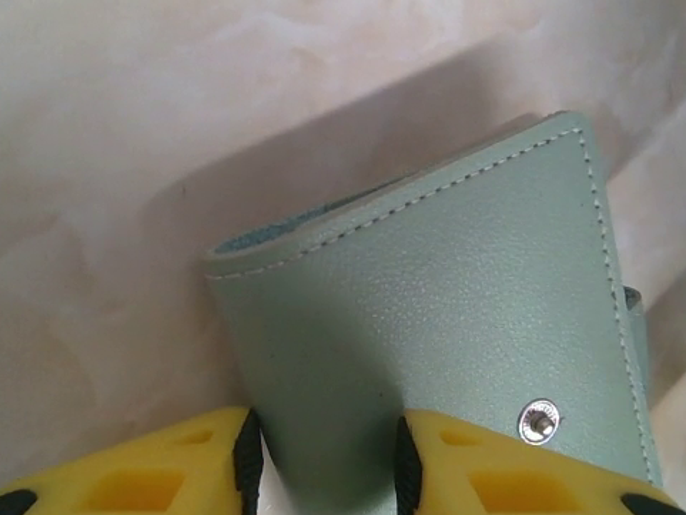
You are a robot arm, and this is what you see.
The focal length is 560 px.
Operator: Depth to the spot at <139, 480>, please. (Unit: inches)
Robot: It's roughly 2.8 in from the lens.
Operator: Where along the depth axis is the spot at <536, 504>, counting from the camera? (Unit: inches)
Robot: 2.8 in, roughly.
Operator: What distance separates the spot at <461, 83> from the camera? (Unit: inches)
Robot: The spot at <461, 83> sits about 4.4 in away.
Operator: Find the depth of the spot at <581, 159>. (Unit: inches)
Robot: It's roughly 4.1 in from the lens.
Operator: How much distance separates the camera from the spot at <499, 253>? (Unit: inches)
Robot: It's 3.9 in away.
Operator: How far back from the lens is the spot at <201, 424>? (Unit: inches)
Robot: It's about 3.3 in away.
